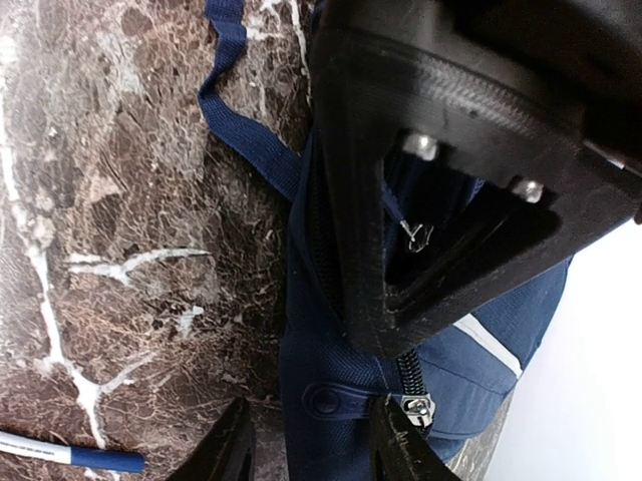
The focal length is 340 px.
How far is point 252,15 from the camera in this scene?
0.165m

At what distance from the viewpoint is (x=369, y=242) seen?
65 millimetres

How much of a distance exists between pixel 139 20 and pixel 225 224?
0.117 meters

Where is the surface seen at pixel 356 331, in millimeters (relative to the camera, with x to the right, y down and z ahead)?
(12, 23, 87)

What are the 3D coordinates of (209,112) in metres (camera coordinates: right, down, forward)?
(-0.050, -0.063, 0.156)

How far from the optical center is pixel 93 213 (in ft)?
0.446

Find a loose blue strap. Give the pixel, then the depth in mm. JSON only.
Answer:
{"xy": [229, 118], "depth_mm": 165}

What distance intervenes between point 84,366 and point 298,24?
0.741 ft

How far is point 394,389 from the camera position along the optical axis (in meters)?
0.099

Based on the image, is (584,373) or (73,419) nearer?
(73,419)

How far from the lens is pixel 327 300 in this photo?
0.105m

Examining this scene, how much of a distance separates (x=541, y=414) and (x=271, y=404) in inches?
21.79

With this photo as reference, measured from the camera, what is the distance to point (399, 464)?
66 mm

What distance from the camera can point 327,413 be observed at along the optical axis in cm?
10.3

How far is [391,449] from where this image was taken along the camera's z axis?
74mm

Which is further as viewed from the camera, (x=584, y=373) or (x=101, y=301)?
(x=584, y=373)

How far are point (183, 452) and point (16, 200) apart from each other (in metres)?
0.166
